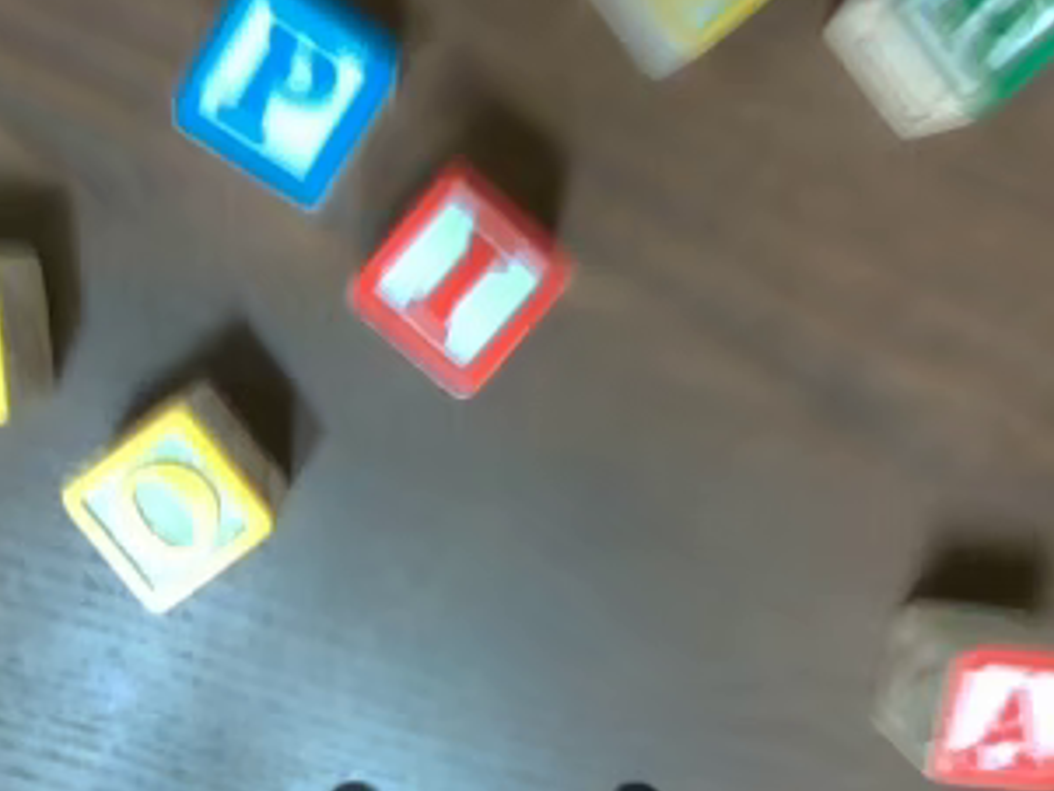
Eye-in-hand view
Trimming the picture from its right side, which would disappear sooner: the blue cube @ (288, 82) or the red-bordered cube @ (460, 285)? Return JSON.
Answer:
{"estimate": "the red-bordered cube"}
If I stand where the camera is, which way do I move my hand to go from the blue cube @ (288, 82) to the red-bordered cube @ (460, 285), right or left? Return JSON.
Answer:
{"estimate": "right"}
